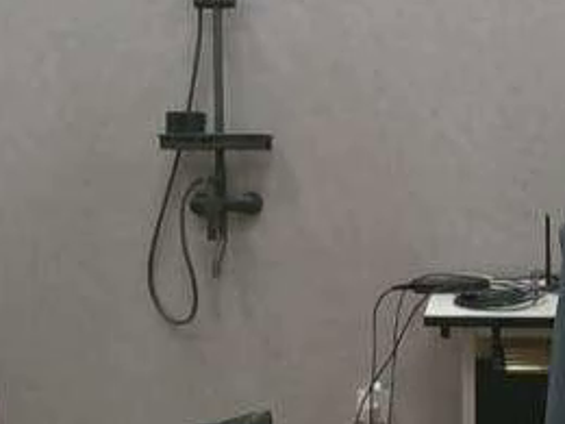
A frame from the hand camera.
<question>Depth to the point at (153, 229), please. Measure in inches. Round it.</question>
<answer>approximately 97 inches</answer>
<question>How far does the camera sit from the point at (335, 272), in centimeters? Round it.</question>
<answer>approximately 235 centimeters</answer>
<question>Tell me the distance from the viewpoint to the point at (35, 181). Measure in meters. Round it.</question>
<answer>approximately 2.52 meters</answer>
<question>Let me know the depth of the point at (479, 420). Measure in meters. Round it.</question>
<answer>approximately 2.05 meters</answer>
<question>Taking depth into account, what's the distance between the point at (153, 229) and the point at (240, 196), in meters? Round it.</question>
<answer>approximately 0.27 meters</answer>
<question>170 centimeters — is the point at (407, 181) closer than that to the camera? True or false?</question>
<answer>false</answer>
